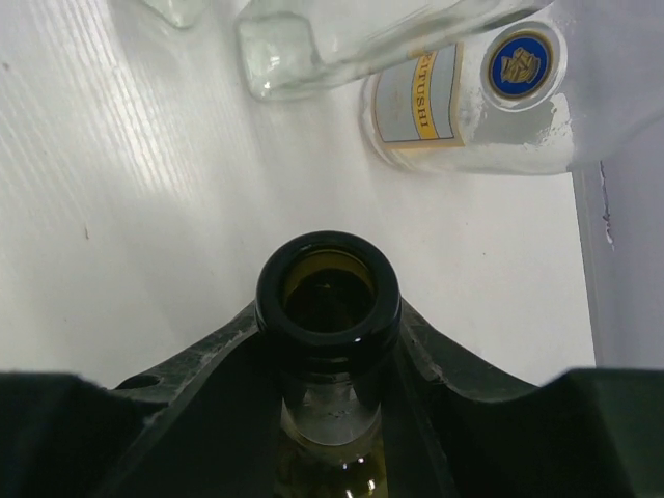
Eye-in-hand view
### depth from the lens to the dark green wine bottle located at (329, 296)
~11.3 cm

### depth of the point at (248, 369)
~8.9 cm

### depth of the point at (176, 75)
~25.7 cm

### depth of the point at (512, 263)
~39.6 cm

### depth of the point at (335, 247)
~10.0 cm

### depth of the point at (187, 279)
~27.7 cm

